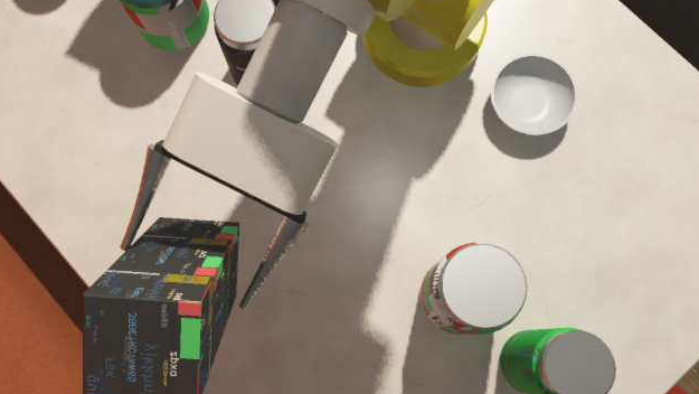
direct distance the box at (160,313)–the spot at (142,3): 35.3 centimetres
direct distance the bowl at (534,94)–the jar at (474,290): 25.7 centimetres
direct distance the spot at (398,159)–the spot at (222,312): 28.3 centimetres
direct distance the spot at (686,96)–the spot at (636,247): 16.8 centimetres
